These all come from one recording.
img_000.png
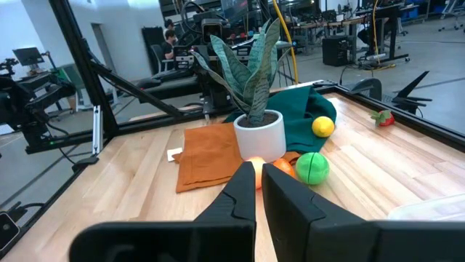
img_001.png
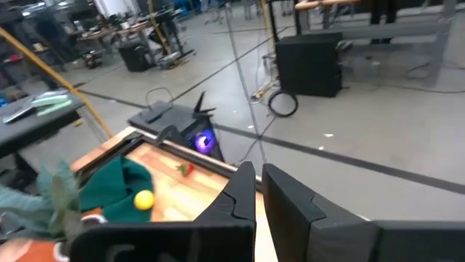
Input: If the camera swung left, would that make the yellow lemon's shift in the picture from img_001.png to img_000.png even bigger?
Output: yes
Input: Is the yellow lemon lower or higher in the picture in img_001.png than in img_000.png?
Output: lower
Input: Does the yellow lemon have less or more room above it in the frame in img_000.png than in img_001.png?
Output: less
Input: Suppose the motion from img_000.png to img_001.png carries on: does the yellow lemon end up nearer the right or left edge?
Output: left
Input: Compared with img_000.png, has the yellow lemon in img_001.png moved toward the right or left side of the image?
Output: left
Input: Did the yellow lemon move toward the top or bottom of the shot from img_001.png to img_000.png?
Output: top
